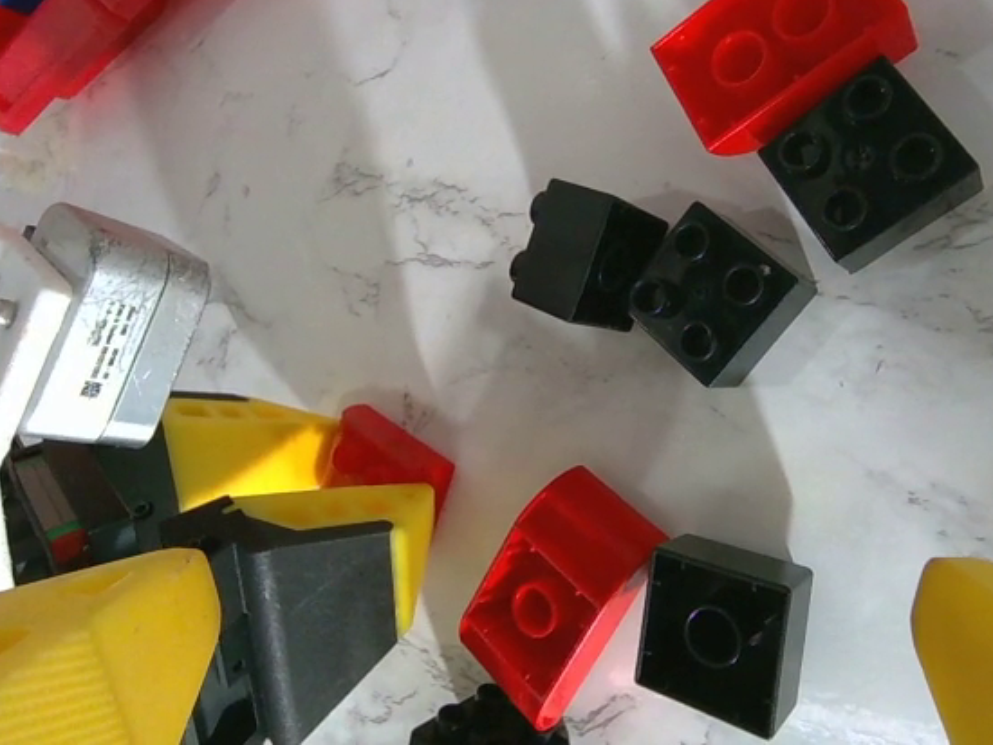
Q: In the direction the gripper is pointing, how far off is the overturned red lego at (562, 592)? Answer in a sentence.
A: Only counting the approach direction, the overturned red lego at (562, 592) is forward of the fingertip plane by 6.2 cm.
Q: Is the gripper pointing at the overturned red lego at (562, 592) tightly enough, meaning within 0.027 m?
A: Nope.
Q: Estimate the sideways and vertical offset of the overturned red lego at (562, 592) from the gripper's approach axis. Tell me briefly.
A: It's 0.1 cm to the left and 6.4 cm down.
